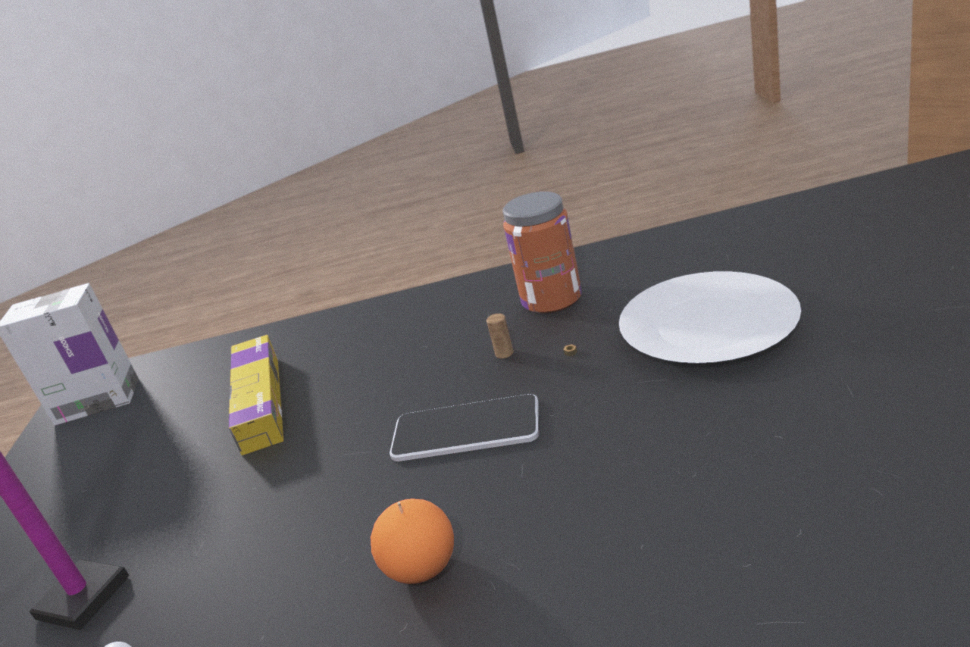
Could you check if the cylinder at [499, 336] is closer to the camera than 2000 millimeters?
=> yes
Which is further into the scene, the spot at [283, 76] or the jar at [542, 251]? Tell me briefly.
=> Farther: the spot at [283, 76]
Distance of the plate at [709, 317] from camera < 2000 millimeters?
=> yes
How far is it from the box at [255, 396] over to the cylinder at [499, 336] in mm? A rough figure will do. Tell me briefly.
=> Best guess: 284 millimeters.
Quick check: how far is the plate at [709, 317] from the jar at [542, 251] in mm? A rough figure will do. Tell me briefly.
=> My estimate is 206 millimeters.
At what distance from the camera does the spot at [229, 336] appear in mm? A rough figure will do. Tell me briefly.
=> That's 1151 millimeters.
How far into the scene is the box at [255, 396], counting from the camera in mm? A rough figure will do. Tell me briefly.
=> Roughly 908 millimeters from the viewpoint.
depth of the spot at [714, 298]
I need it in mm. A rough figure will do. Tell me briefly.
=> 937 millimeters from the camera.
